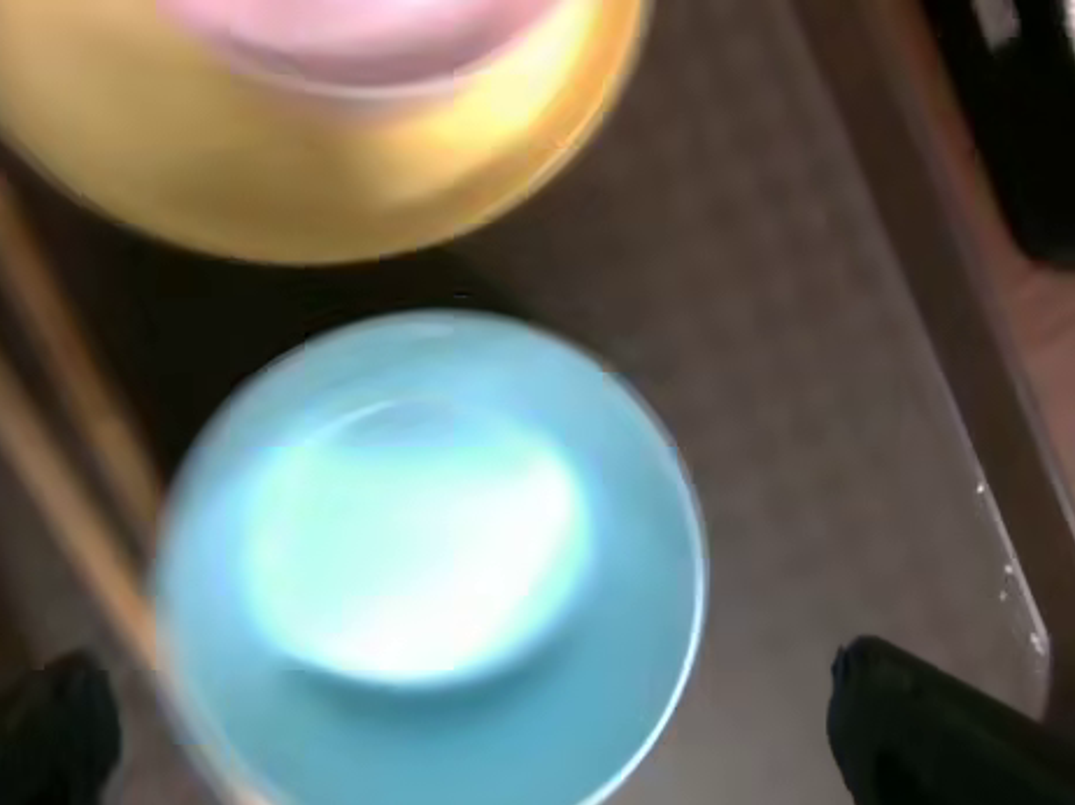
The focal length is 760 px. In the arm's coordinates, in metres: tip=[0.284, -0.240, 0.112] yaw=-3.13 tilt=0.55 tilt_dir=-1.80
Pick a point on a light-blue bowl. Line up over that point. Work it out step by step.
Light-blue bowl: at (433, 571)
Where the gripper would land: (397, 575)
Offset right in the picture: about 0.010 m
Offset up in the picture: about 0.001 m
Picture right, in the arm's axes = (cos(yaw), sin(yaw)) = (cos(-3.13), sin(-3.13)) = (-1.000, -0.012)
Picture up, in the arm's axes = (-sin(yaw), cos(yaw)) = (0.012, -1.000)
Move = offset right * picture right + offset up * picture up = 0.010 * (-1.000, -0.012) + 0.001 * (0.012, -1.000) = (-0.010, -0.001) m
Goal = tip + move = (0.284, -0.240) + (-0.010, -0.001) = (0.274, -0.241) m
Distance to move = sqrt((-0.010)^2 + (-0.001)^2) = 0.010 m
Lined up to begin with (within 0.02 m)? 0.010 < 0.02, so yes
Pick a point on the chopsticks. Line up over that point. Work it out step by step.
Chopsticks: at (19, 419)
Where the gripper would land: (397, 575)
Offset right in the picture: about -0.100 m
Offset up in the picture: about 0.041 m
Picture right, in the arm's axes = (cos(yaw), sin(yaw)) = (cos(-3.13), sin(-3.13)) = (-1.000, -0.012)
Picture up, in the arm's axes = (-sin(yaw), cos(yaw)) = (0.012, -1.000)
Move = offset right * picture right + offset up * picture up = -0.100 * (-1.000, -0.012) + 0.041 * (0.012, -1.000) = (0.100, -0.040) m
Goal = tip + move = (0.284, -0.240) + (0.100, -0.040) = (0.384, -0.280) m
Distance to move = sqrt(0.100^2 + (-0.040)^2) = 0.108 m
Lined up to begin with (within 0.02 m)? 0.108 >= 0.02, so no
